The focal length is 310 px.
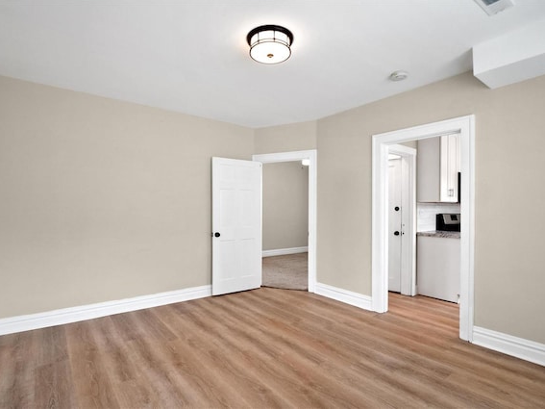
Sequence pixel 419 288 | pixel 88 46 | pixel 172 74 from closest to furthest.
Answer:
pixel 88 46 → pixel 172 74 → pixel 419 288

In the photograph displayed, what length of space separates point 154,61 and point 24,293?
279 cm

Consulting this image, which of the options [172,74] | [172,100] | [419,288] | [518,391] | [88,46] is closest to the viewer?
[518,391]

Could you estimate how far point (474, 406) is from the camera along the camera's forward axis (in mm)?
2050

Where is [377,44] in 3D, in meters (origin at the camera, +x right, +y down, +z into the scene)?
(0.88, -1.34, 2.58)

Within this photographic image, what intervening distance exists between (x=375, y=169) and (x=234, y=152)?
7.41ft

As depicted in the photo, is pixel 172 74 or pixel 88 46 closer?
pixel 88 46

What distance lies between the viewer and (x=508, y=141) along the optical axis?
2.77 meters

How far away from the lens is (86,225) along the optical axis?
3.67 m

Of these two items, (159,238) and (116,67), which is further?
(159,238)

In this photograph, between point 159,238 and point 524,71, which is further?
point 159,238

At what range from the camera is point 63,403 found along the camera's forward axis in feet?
6.92

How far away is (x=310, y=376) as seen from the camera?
243 cm

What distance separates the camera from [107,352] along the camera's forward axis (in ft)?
9.30

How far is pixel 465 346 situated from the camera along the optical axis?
9.57 ft

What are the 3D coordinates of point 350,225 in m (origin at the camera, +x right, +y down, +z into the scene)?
(1.07, 0.29, 4.24)

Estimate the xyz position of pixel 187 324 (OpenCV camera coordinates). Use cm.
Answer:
(-96, 136, 350)

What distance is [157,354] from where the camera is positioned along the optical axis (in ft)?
9.17

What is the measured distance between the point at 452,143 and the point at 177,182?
13.4 ft

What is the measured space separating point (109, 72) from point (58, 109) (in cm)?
90

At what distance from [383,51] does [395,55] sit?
0.15 m

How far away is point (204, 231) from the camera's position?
183 inches

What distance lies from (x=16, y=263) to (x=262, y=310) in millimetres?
2781
